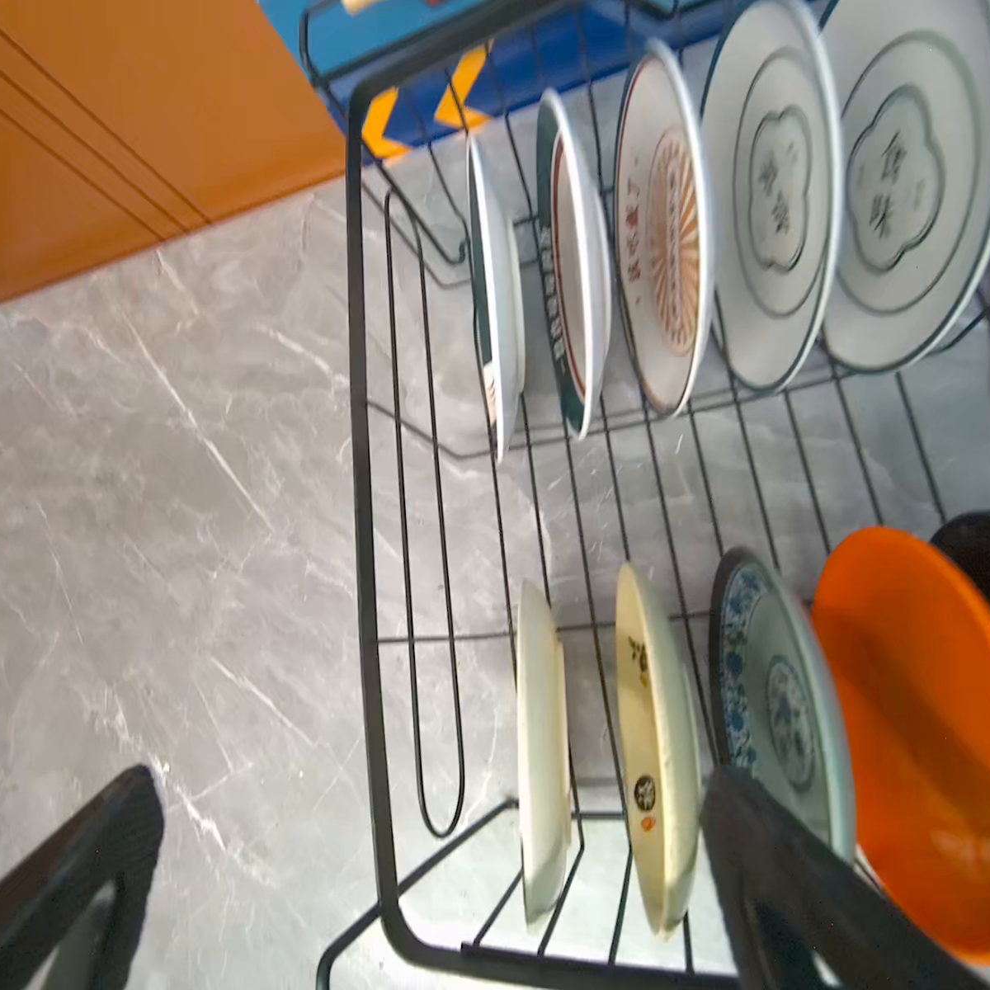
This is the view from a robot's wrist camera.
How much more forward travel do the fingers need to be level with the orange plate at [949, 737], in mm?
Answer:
91mm
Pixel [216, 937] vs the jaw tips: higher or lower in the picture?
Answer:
lower
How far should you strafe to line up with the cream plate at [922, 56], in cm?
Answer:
right: 20.7cm
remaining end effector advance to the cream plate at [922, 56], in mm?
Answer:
219mm
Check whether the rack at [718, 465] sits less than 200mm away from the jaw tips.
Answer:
no
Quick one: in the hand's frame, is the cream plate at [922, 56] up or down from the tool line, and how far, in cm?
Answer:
up: 13.1cm
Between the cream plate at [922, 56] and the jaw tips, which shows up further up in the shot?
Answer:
the cream plate at [922, 56]
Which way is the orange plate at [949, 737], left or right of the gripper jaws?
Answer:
right
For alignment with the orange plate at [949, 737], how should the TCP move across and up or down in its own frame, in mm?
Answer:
right: 207mm, down: 99mm
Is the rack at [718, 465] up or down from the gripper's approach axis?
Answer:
down
